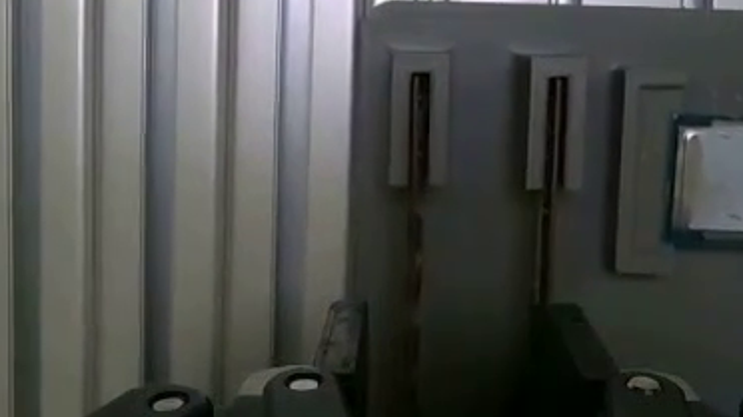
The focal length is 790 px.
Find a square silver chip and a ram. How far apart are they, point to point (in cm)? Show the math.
Square silver chip: at (730, 178), depth ~ 21.7 cm
Ram: at (418, 146), depth ~ 21.0 cm
Offset across the image ~ 8.7 cm
Depth offset = 21.7 - 21.0 = 0.7 cm
Distance = sqrt(offset across the image**2 + depth offset**2) = sqrt(8.7**2 + 0.7**2) = 8.7 cm
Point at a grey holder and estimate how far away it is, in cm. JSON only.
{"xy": [478, 52], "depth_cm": 22.3}
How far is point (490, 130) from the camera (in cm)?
22.4
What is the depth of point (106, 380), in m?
0.241
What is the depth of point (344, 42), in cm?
23.3
